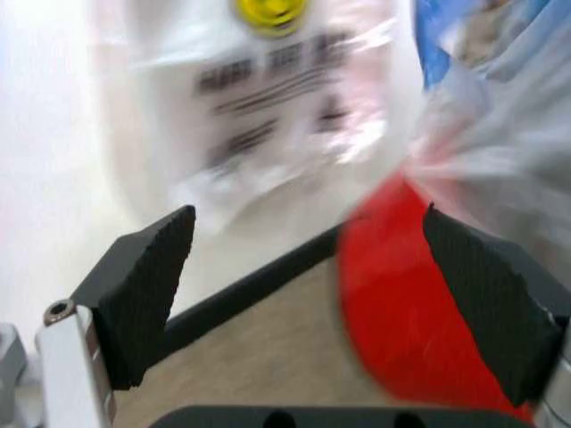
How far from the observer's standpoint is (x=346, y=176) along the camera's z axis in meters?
0.556

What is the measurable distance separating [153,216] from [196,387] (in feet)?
0.789

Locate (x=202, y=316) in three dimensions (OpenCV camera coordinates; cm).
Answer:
(-13.1, 12.0, 46.7)

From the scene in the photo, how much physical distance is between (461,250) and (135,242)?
0.368 ft

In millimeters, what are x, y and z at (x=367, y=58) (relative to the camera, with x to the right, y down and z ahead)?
(111, -158, 388)

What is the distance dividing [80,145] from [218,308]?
0.878ft

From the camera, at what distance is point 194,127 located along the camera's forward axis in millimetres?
291

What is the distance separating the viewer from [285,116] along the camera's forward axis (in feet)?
1.240

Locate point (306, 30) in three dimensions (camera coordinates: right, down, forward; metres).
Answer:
(0.027, -0.172, 0.359)

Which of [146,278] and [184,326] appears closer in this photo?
[146,278]

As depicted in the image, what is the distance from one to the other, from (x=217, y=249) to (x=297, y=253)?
0.164 meters

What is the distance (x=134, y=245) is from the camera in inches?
3.60

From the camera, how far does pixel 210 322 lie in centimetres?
47.9

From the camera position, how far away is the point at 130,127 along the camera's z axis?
0.246 metres

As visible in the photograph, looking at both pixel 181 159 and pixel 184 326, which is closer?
pixel 181 159

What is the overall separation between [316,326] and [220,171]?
0.908 feet

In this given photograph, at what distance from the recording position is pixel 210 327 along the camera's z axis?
19.01 inches

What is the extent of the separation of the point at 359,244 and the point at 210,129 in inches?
7.02

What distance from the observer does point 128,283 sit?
8.0 centimetres

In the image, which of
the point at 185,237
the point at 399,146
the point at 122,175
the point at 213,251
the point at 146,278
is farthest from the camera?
the point at 399,146

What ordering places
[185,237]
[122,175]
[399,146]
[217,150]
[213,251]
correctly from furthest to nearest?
[399,146]
[213,251]
[217,150]
[122,175]
[185,237]

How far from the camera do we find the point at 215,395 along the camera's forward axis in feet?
1.375

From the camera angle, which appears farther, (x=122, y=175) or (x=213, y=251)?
(x=213, y=251)
